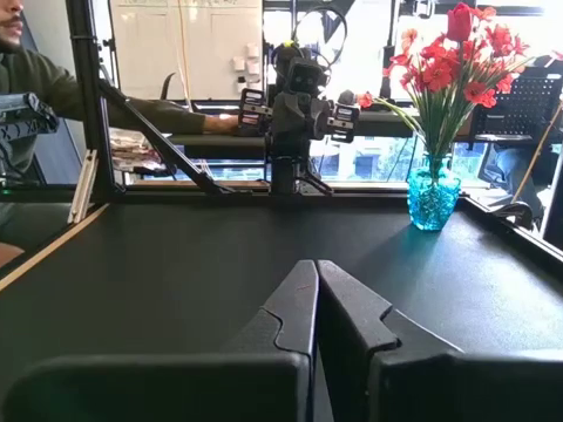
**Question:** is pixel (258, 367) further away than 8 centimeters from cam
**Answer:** No.

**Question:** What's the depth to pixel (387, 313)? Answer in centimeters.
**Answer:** Roughly 7.2 centimeters from the viewpoint.

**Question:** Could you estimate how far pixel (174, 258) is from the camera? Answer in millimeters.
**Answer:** Estimated at 534 millimeters.

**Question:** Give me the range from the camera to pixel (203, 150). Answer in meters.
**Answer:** 1.137 meters.

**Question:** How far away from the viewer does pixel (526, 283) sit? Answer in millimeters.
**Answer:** Close to 484 millimeters.

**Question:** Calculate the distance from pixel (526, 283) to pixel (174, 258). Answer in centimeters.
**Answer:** About 46.7 centimeters.

